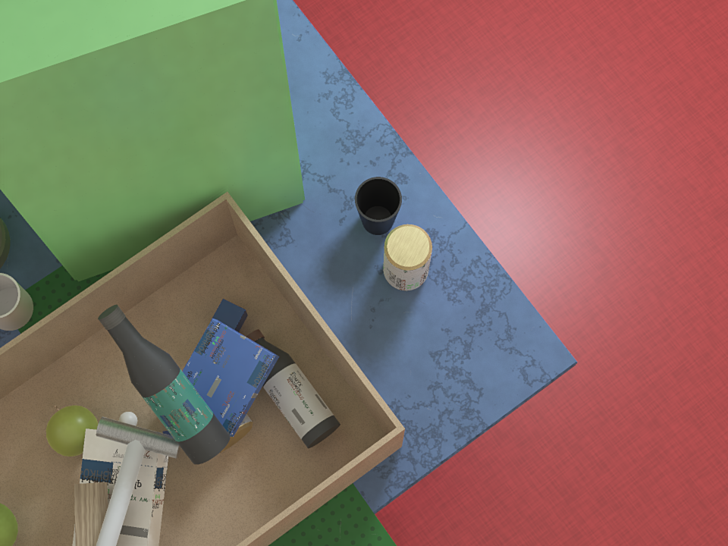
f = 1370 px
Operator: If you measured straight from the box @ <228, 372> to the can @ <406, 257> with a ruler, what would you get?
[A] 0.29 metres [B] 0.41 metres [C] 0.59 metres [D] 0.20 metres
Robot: A
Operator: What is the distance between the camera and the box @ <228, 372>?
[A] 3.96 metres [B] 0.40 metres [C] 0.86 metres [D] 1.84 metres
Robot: D
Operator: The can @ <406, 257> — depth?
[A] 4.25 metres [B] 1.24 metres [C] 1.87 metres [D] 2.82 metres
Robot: C
